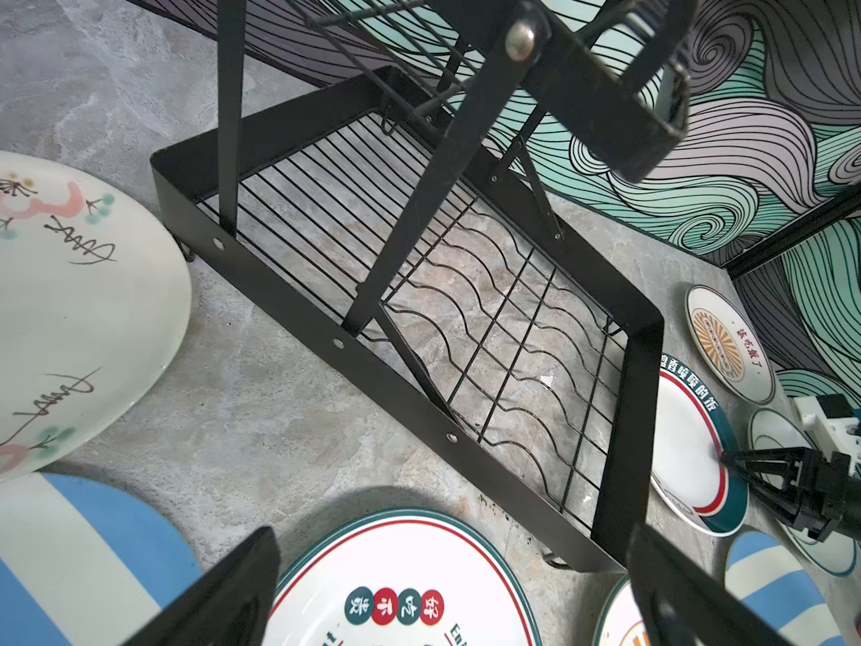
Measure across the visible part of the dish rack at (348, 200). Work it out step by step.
Actual size ≈ 43.3 cm
Edge pixels: (178, 239), (632, 285)
Size in the image = √((632 − 178)² + (285 − 239)²) = 456 px
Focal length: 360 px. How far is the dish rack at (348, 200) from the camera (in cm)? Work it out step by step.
Depth = focal length × actual size ÷ size in the image = 360 × 43.3 ÷ 456 = 34.2 cm
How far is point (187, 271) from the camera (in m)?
0.245
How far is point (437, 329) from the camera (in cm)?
34.1
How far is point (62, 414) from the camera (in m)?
0.197
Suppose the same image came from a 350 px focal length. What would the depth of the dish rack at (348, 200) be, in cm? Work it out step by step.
Depth = focal length × actual size ÷ size in the image = 350 × 43.3 ÷ 456 = 33.2 cm
